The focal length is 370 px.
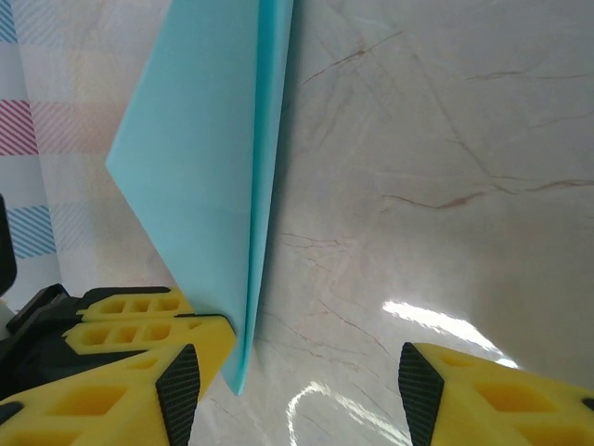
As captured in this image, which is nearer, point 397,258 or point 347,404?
point 397,258

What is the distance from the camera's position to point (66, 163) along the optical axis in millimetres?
437

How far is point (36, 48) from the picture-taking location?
0.452 metres

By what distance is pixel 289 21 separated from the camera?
12.3cm

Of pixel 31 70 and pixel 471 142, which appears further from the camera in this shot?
pixel 31 70

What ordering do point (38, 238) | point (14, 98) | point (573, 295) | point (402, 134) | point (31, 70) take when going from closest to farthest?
point (573, 295)
point (402, 134)
point (31, 70)
point (14, 98)
point (38, 238)

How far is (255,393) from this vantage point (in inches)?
7.66

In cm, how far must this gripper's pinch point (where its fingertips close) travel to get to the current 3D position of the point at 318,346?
5.9

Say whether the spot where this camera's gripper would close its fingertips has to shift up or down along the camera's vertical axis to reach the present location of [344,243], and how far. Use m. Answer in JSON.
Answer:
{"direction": "up", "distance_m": 0.028}

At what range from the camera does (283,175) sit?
147mm

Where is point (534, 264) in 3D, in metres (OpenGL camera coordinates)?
(0.057, -0.009, -0.086)

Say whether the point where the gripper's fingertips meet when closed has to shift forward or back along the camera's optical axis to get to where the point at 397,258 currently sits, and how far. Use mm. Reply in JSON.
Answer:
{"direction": "forward", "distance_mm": 21}

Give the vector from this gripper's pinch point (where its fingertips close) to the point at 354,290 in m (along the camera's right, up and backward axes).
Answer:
(0.020, 0.012, -0.037)

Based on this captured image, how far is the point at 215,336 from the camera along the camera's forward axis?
15.2 centimetres

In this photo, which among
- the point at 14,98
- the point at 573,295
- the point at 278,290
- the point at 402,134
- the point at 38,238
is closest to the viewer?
the point at 573,295

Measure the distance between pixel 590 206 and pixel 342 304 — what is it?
0.081 meters

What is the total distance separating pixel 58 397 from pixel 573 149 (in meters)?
0.113

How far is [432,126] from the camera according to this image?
3.87 inches

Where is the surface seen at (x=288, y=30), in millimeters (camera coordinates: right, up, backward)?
(-2, 66, -124)

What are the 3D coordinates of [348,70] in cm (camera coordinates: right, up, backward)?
(1.8, 4.9, -11.5)

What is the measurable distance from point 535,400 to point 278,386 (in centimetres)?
13.2

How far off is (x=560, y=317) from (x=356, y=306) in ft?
0.200

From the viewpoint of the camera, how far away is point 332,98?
4.79 inches

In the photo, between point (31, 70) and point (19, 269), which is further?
point (19, 269)

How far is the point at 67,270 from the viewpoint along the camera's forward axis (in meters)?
0.559

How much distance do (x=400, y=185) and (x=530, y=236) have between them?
0.120 feet

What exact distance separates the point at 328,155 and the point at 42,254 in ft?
2.265
